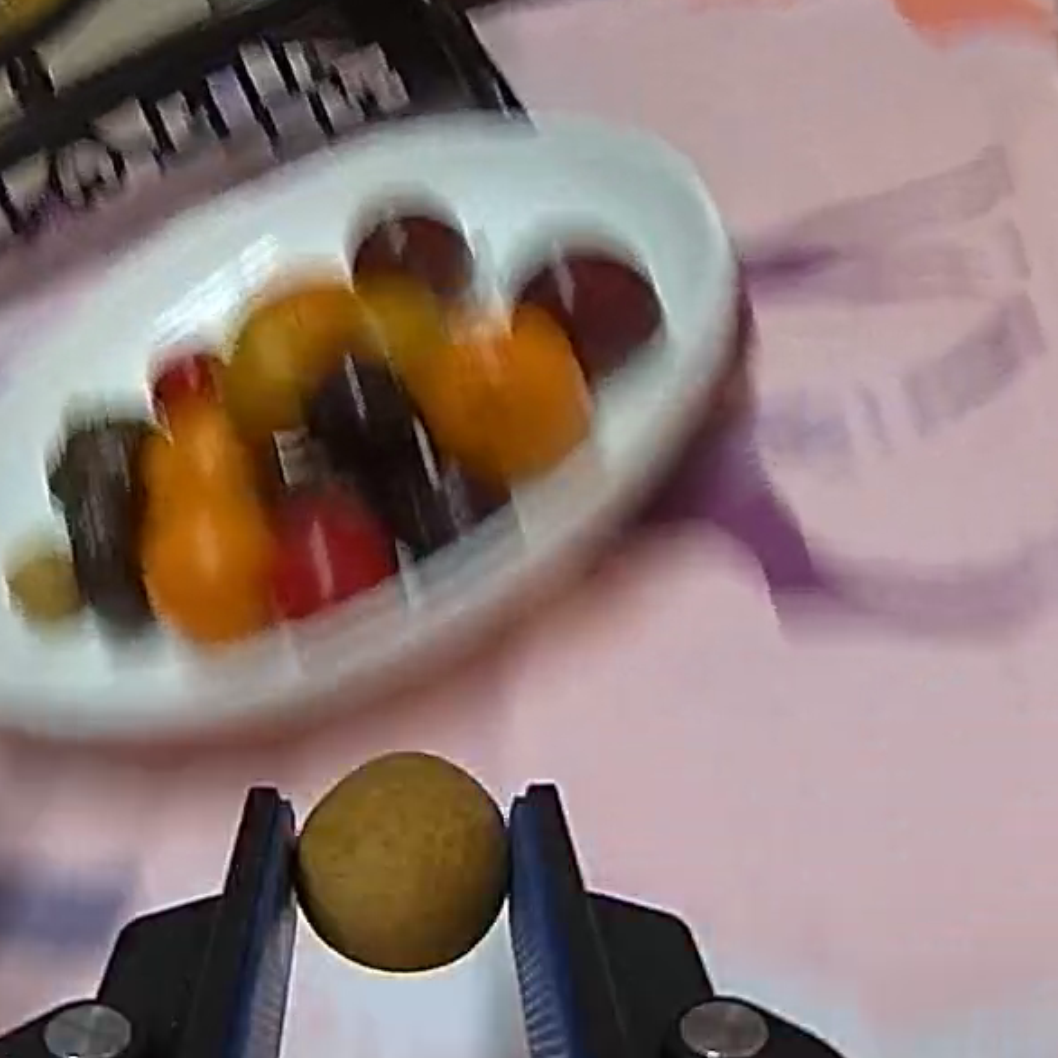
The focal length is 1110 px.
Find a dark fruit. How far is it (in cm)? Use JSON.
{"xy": [600, 295], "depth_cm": 27.0}
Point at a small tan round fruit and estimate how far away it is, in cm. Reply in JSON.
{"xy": [399, 858], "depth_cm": 11.2}
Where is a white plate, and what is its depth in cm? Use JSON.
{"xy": [549, 181], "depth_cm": 34.9}
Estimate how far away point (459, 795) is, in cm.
11.8
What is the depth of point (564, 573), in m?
0.255
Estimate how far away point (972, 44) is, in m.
0.361
